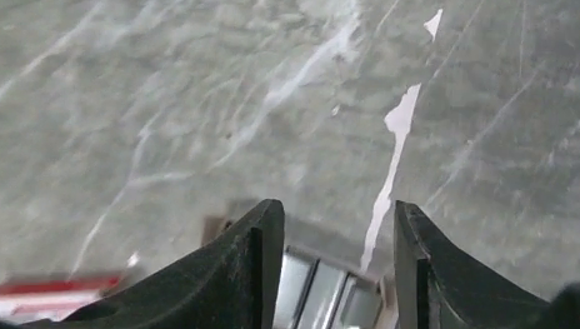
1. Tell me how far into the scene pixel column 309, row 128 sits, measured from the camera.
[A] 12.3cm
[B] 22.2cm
[B] 22.2cm
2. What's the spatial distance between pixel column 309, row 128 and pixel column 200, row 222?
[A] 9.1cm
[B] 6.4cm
[B] 6.4cm
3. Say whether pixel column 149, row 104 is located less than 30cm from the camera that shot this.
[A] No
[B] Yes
[B] Yes
